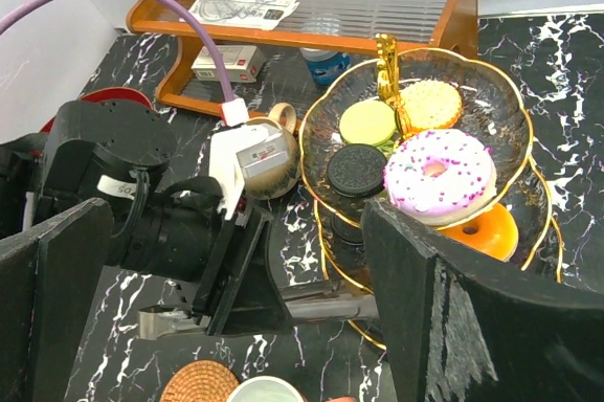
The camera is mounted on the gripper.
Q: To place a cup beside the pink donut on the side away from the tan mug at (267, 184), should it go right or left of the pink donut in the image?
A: right
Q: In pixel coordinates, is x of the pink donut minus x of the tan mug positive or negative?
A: positive
